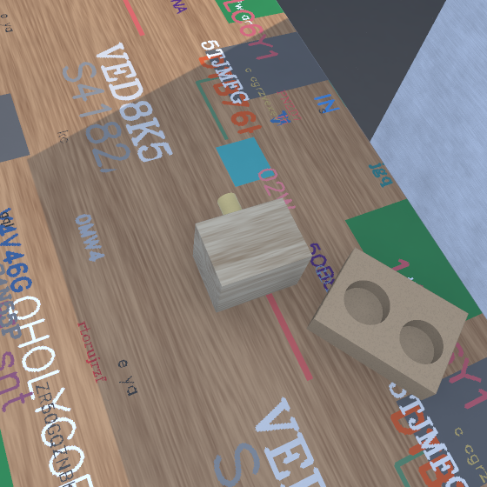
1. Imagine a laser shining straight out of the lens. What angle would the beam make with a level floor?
62°
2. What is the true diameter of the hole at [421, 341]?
1 in
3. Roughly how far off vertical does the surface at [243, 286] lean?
0°
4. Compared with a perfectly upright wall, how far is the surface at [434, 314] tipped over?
90°
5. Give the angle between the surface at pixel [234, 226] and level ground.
0°
